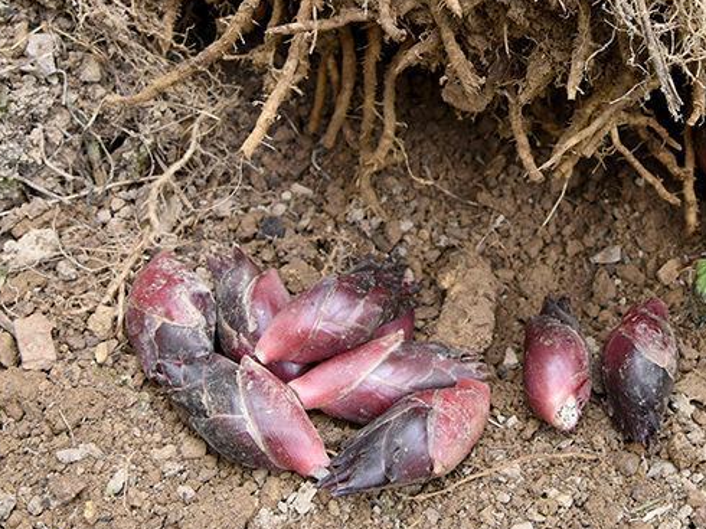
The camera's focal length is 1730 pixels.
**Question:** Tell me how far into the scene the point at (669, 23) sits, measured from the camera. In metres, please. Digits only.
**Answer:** 0.669

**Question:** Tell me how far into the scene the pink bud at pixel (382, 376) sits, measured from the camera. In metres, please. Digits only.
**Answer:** 0.680

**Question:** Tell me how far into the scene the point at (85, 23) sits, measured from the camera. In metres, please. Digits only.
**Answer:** 0.736

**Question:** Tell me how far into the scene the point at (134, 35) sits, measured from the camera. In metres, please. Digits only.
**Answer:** 0.741

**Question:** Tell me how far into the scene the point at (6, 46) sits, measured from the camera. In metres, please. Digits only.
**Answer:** 0.723

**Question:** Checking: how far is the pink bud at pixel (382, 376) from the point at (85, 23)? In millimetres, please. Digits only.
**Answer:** 198

